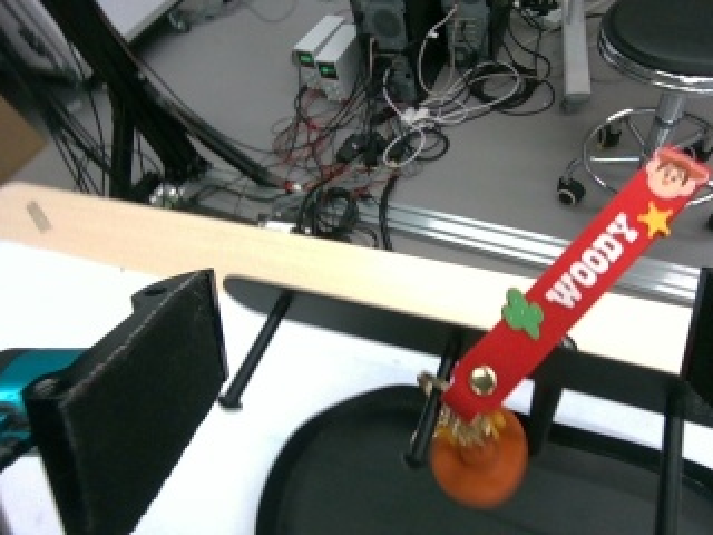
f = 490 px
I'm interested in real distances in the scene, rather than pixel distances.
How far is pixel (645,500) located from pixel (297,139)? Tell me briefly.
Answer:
I'd say 1.39 m.
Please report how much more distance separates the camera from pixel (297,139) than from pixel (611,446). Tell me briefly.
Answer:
1.24 m.
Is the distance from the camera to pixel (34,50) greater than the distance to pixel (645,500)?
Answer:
Yes
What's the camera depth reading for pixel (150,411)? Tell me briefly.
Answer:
It's about 0.07 m away.
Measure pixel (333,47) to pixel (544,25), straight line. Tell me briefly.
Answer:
Around 0.70 m.
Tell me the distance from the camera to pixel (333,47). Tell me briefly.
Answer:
1.49 m, roughly.
